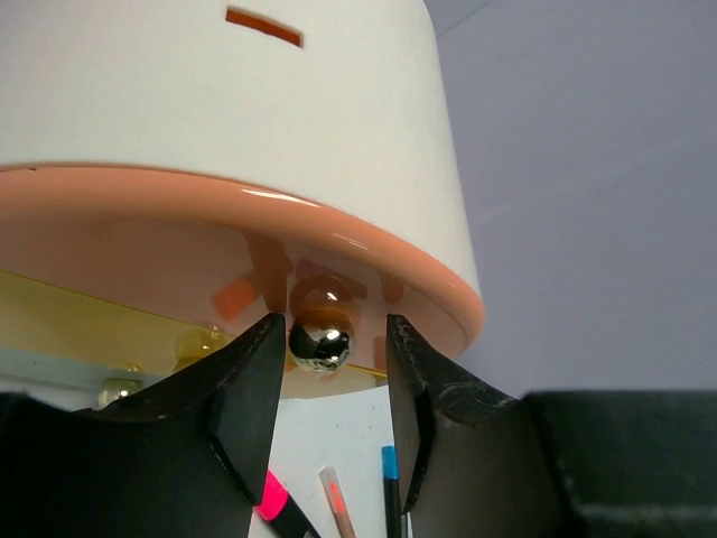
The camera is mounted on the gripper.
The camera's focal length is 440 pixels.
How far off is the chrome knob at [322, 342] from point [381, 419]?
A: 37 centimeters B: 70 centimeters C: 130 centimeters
A: 37 centimeters

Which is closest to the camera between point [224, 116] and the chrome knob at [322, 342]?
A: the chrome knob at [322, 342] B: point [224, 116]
B: point [224, 116]

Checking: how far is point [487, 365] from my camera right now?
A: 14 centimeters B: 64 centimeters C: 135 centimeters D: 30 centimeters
B: 64 centimeters

